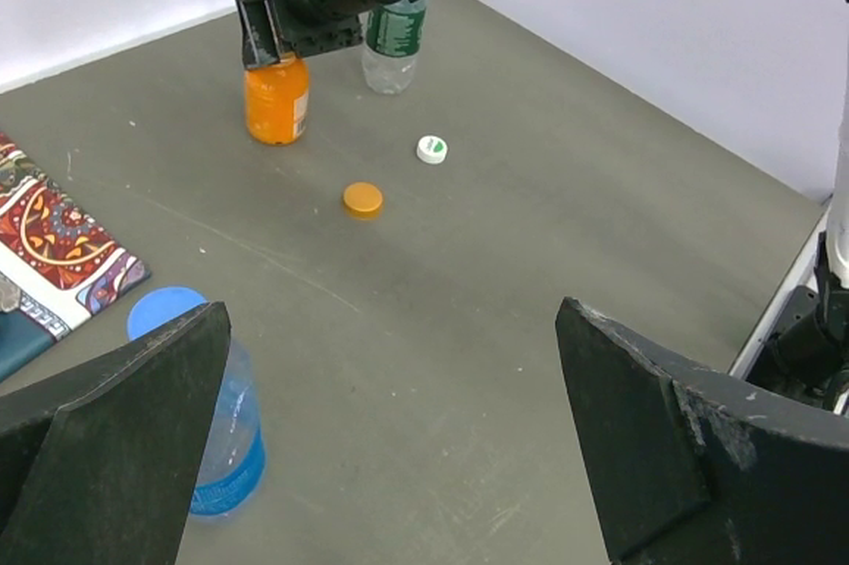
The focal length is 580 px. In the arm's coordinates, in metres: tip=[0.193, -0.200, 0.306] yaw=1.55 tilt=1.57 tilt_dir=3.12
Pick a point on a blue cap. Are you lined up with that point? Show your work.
Blue cap: at (168, 303)
Spot straight below the gripper: (330, 560)
Gap right in the image ≈ -0.079 m
Gap up in the image ≈ 0.044 m
Image right, in the arm's axes = (cos(yaw), sin(yaw)) = (cos(1.55), sin(1.55)) = (0.021, 1.000)
Image up, in the arm's axes = (-sin(yaw), cos(yaw)) = (-1.000, 0.021)
Move = gap right × image right + gap up × image up = -0.079 × (0.021, 1.000) + 0.044 × (-1.000, 0.021) = (-0.046, -0.078) m
Goal = tip + move = (0.193, -0.200) + (-0.046, -0.078) = (0.147, -0.278) m
Distance to move = √((-0.046)² + (-0.078)²) = 0.091 m
Lined up (within 0.02 m)? 0.091 ≥ 0.02, so no
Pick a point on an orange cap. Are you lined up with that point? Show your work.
Orange cap: at (360, 197)
Spot straight below the gripper: (330, 560)
Gap right in the image ≈ 0.006 m
Gap up in the image ≈ 0.317 m
Image right, in the arm's axes = (cos(yaw), sin(yaw)) = (cos(1.55), sin(1.55)) = (0.021, 1.000)
Image up, in the arm's axes = (-sin(yaw), cos(yaw)) = (-1.000, 0.021)
Move = gap right × image right + gap up × image up = 0.006 × (0.021, 1.000) + 0.317 × (-1.000, 0.021) = (-0.317, 0.013) m
Goal = tip + move = (0.193, -0.200) + (-0.317, 0.013) = (-0.124, -0.187) m
Distance to move = √((-0.317)² + 0.013²) = 0.317 m
Lined up (within 0.02 m)? 0.317 ≥ 0.02, so no
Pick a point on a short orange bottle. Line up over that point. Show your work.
Short orange bottle: at (279, 87)
Spot straight below the gripper: (330, 560)
Gap right in the image ≈ -0.080 m
Gap up in the image ≈ 0.383 m
Image right, in the arm's axes = (cos(yaw), sin(yaw)) = (cos(1.55), sin(1.55)) = (0.021, 1.000)
Image up, in the arm's axes = (-sin(yaw), cos(yaw)) = (-1.000, 0.021)
Move = gap right × image right + gap up × image up = -0.080 × (0.021, 1.000) + 0.383 × (-1.000, 0.021) = (-0.385, -0.072) m
Goal = tip + move = (0.193, -0.200) + (-0.385, -0.072) = (-0.192, -0.272) m
Distance to move = √((-0.385)² + (-0.072)²) = 0.392 m
Already lined up (within 0.02 m)? 0.392 ≥ 0.02, so no
